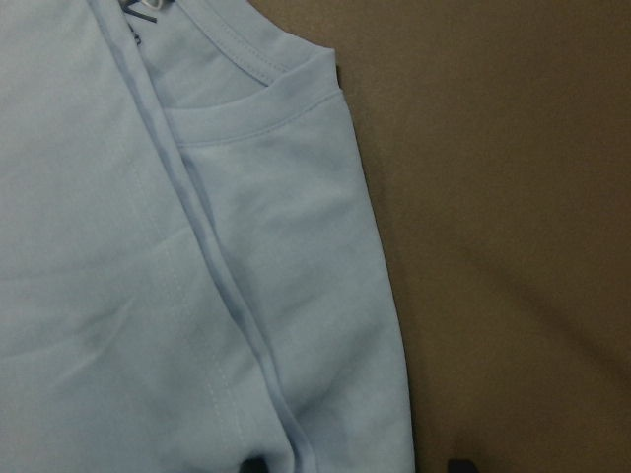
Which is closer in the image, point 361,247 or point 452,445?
point 452,445

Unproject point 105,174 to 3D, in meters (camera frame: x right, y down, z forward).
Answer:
(-0.090, -0.026, 0.194)

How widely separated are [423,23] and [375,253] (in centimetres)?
9.9

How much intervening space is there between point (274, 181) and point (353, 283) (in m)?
0.051

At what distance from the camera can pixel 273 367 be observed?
16.2cm

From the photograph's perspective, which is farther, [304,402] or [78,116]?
[78,116]

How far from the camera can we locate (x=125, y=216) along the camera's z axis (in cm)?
18.7

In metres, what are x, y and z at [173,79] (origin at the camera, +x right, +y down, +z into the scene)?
(-0.063, -0.068, 0.200)

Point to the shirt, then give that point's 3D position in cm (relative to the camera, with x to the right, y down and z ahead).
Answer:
(148, 246), at (-6.7, 0.5, 18.2)

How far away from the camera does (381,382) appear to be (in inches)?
6.13

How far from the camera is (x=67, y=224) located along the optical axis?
19.1 cm

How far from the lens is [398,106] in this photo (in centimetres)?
18.0

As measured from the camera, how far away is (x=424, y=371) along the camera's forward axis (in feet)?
0.508

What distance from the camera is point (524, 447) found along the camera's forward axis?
144 mm

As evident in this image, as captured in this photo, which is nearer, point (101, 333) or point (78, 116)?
point (101, 333)

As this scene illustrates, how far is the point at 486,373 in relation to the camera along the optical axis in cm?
15.1

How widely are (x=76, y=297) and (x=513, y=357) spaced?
0.541 ft

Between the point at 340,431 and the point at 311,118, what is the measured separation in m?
0.118
